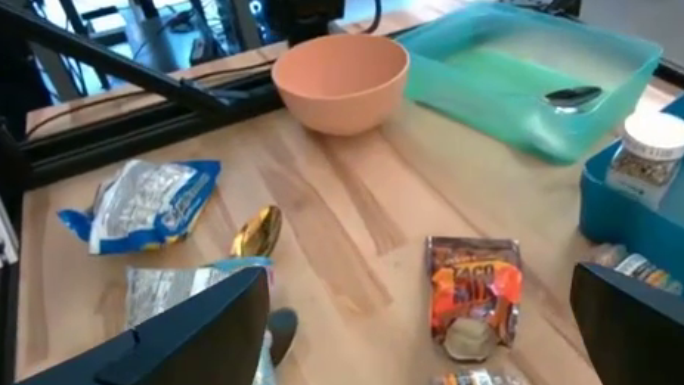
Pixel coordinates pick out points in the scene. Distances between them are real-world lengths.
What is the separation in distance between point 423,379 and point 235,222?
9.26 inches

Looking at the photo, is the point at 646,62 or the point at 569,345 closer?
the point at 569,345

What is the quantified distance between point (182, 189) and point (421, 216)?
22.6 centimetres

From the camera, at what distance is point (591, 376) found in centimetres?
30.5

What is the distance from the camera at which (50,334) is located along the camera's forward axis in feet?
1.293

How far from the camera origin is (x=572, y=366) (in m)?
0.312

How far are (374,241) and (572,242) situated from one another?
171mm

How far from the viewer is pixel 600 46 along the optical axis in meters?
0.561

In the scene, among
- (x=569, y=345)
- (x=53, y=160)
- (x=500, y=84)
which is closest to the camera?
(x=569, y=345)

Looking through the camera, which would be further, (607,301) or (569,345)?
(569,345)

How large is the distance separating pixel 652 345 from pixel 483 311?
0.253 metres

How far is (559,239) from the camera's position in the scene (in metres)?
0.398

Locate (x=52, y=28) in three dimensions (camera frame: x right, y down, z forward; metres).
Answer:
(-0.267, -0.151, 0.473)

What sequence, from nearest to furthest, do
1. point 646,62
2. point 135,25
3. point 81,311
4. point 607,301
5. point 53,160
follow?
point 607,301 → point 81,311 → point 646,62 → point 53,160 → point 135,25

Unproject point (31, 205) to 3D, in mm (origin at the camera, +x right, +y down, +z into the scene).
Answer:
(-319, 14, 525)

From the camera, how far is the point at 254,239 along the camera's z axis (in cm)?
41.5

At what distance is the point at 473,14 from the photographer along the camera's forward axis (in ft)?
2.126

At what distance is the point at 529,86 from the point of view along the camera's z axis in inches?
23.24

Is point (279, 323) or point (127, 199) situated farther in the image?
point (127, 199)

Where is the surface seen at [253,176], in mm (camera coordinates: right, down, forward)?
(-92, -17, 518)

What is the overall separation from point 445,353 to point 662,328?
0.280 metres

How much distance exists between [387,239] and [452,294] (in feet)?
0.309

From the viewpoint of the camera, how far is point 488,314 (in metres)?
0.314
